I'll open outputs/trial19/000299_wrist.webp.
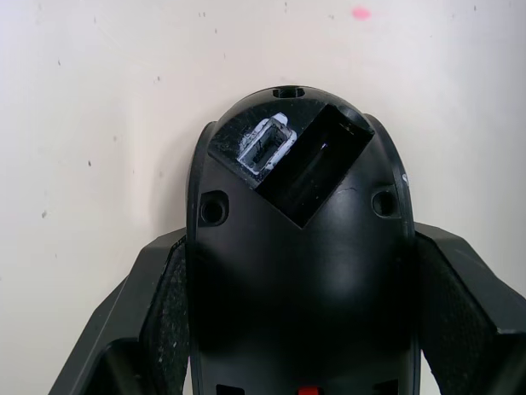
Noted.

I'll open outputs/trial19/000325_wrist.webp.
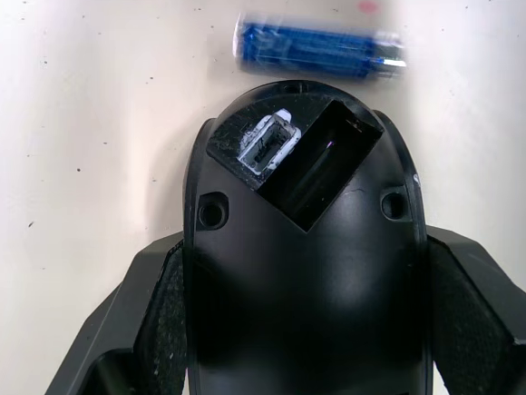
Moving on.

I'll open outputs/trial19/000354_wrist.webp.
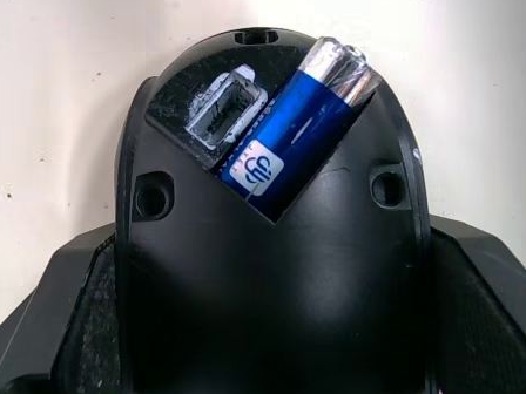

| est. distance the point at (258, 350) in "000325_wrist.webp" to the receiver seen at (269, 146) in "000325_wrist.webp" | 0.045 m |
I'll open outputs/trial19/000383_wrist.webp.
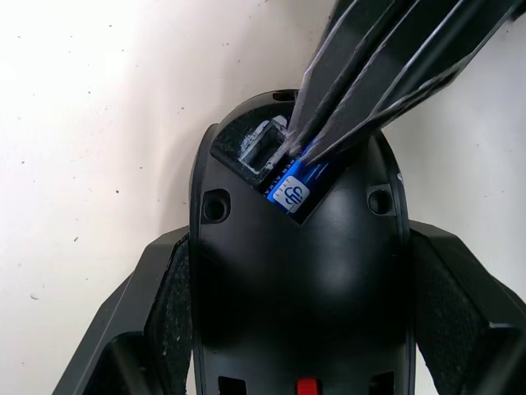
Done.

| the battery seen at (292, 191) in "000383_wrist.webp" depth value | 0.077 m |
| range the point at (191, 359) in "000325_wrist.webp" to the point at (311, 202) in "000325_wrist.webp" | 0.045 m |
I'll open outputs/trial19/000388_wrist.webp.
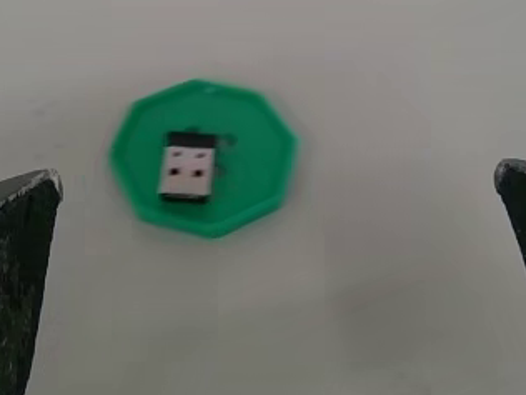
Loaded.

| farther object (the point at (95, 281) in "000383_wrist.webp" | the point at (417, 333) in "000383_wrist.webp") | The point at (95, 281) in "000383_wrist.webp" |
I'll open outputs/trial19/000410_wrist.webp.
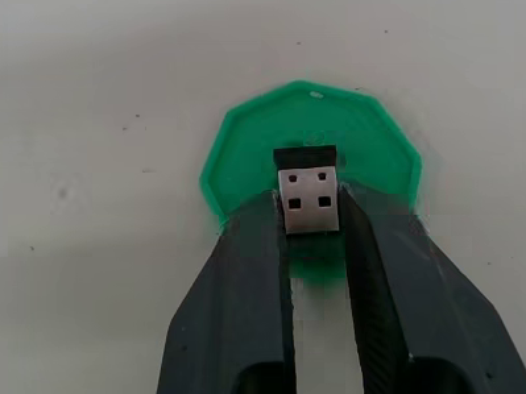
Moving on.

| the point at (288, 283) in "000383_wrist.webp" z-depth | 0.079 m |
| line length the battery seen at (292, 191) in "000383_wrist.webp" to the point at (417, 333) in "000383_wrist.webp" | 0.048 m |
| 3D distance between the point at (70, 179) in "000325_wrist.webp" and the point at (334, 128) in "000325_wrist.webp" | 0.078 m |
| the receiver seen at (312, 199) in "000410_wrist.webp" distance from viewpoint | 0.101 m |
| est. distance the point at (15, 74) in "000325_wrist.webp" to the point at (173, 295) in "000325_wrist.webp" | 0.092 m |
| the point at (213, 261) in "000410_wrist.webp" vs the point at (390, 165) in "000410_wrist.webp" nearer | The point at (213, 261) in "000410_wrist.webp" |
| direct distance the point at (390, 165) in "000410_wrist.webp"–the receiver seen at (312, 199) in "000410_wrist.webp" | 0.024 m |
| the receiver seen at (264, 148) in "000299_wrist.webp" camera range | 0.082 m |
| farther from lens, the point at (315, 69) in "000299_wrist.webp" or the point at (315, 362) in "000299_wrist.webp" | The point at (315, 69) in "000299_wrist.webp" |
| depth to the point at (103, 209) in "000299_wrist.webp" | 0.103 m |
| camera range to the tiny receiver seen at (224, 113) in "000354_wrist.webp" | 0.081 m |
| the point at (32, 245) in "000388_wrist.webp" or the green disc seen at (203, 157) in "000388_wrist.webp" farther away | The green disc seen at (203, 157) in "000388_wrist.webp" |
